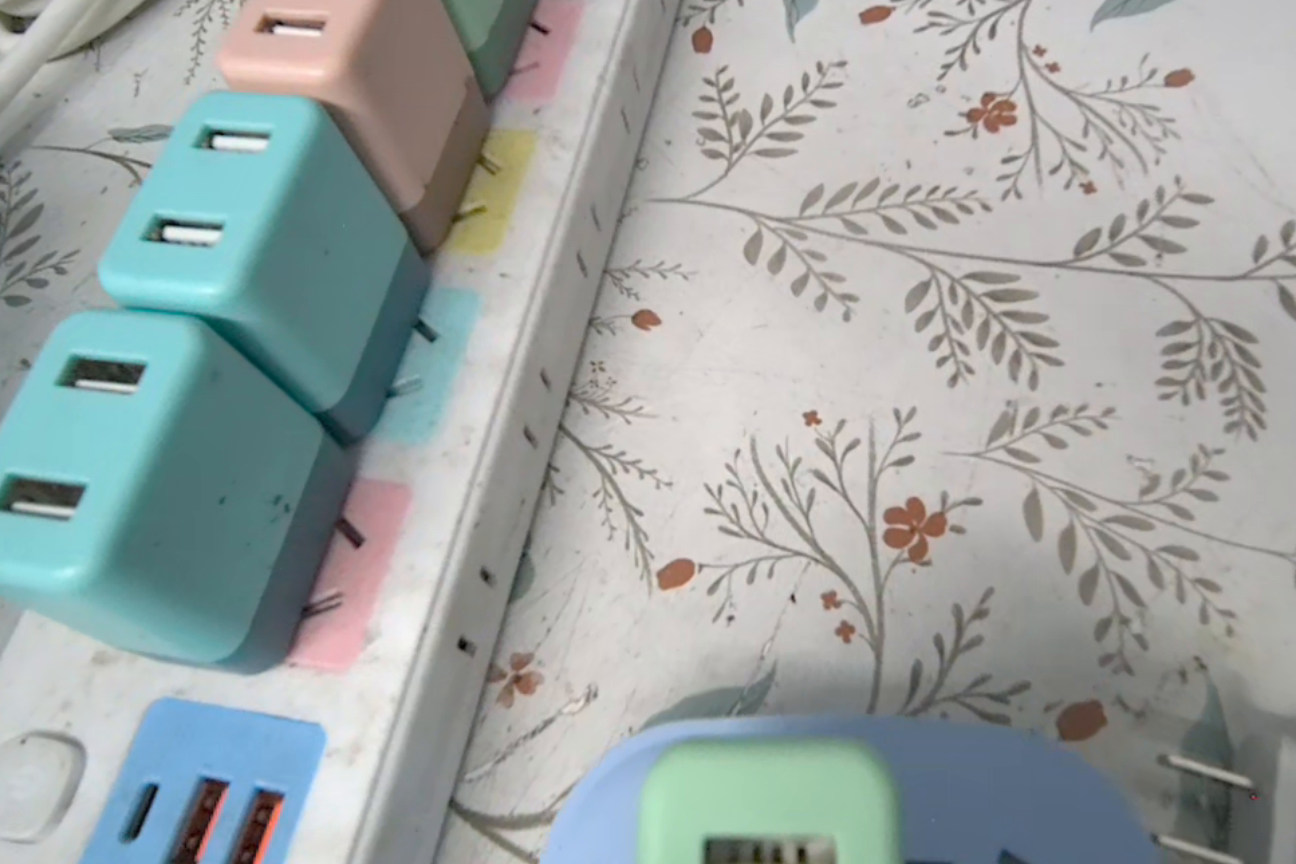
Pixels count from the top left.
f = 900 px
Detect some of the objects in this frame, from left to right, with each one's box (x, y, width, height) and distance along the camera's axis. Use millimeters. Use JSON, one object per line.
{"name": "turquoise plug adapter", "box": [98, 92, 330, 350], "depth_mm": 140}
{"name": "blue plastic base", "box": [318, 242, 112, 201], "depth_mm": 167}
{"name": "blue plastic base", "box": [373, 285, 107, 160], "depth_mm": 180}

